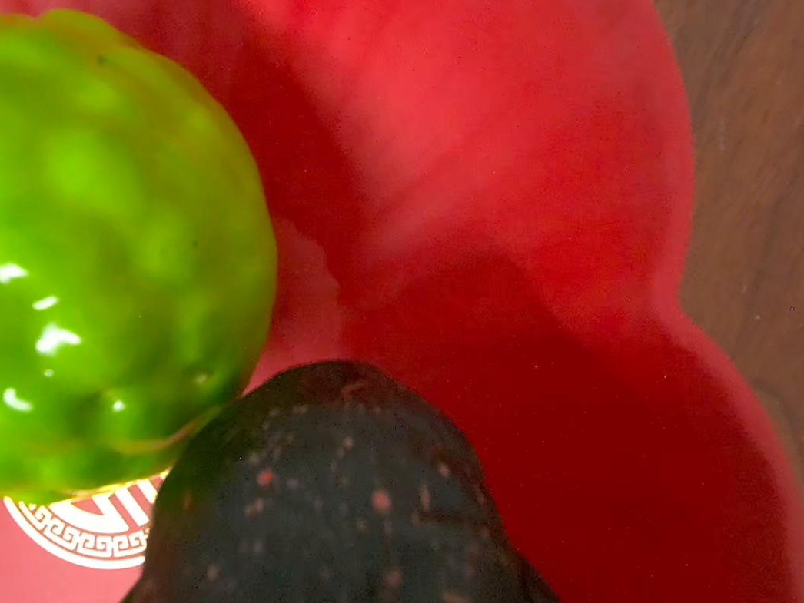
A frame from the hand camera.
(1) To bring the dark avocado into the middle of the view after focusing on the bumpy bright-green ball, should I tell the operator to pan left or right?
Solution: right
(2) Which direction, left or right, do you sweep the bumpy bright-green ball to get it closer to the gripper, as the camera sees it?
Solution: right
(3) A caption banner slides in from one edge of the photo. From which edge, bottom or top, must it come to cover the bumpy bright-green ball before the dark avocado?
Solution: top
